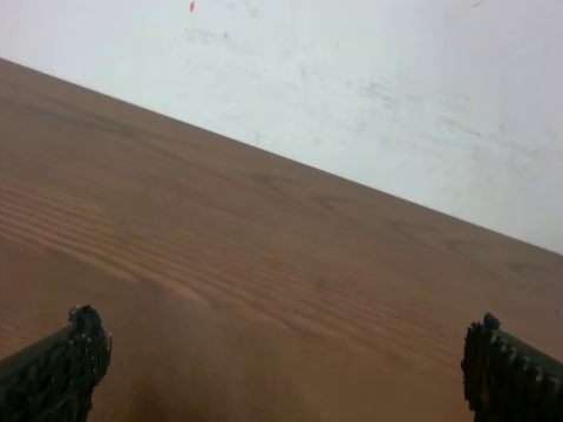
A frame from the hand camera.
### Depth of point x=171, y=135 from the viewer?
About 21.7 in from the camera.

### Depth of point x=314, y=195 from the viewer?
About 21.2 in from the camera.

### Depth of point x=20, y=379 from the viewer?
About 2.7 in from the camera.

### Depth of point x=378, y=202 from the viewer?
About 23.2 in from the camera.

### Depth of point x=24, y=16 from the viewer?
About 21.4 in from the camera.

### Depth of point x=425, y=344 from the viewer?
About 14.1 in from the camera.

